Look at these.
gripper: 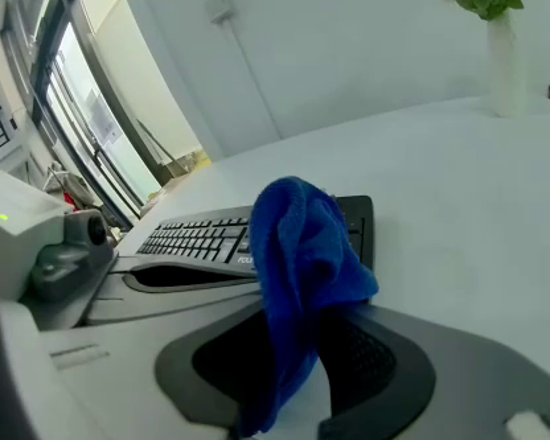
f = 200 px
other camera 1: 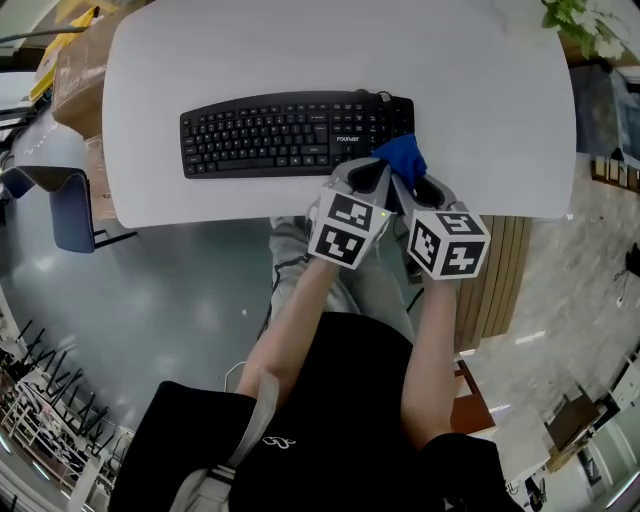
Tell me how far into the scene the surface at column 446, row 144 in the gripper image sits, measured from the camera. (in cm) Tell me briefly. That's 23.3 centimeters.
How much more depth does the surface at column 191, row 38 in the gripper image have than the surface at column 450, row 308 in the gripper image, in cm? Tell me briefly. 44.4 centimeters farther.
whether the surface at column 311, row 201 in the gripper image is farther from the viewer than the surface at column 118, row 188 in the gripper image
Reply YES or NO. NO
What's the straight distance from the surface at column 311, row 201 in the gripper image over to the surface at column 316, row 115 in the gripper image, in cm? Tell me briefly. Roughly 66.4 centimeters.
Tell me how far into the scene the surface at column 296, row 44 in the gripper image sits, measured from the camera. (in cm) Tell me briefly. Approximately 48.8 centimeters.
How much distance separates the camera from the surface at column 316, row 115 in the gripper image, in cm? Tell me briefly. About 63.9 centimeters.
